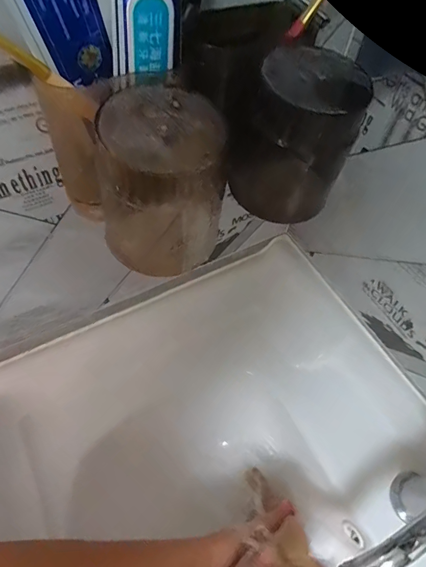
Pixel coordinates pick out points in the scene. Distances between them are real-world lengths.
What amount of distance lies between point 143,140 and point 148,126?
0.44 inches

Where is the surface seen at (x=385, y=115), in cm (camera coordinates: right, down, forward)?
(15.5, -15.1, 34.1)

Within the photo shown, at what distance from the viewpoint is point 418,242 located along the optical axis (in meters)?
0.368

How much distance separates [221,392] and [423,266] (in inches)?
11.83

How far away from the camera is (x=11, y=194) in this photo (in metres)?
0.292

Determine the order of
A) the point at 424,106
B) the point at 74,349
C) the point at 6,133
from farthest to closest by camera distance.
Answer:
the point at 74,349 → the point at 424,106 → the point at 6,133

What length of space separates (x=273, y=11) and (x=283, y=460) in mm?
504

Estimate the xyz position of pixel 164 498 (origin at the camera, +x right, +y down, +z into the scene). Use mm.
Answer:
(-62, 279, 491)

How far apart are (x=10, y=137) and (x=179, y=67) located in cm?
12.3

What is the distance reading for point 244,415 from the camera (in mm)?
530

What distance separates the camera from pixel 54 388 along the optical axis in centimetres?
45.5

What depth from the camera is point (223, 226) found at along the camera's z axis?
1.546ft

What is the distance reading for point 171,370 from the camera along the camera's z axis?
50.5cm

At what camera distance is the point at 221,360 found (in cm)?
52.7

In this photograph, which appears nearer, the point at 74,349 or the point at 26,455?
the point at 26,455

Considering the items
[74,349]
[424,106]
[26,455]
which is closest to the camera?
[424,106]

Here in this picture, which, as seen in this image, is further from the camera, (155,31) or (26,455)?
(26,455)

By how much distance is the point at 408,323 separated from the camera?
0.417 meters

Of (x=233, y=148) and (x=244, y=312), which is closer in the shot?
(x=233, y=148)

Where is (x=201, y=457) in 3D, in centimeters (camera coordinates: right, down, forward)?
(-1.6, 23.5, 51.3)

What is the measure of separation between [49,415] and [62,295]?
0.145 meters

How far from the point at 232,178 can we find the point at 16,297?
9.90 inches

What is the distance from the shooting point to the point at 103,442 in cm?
46.1
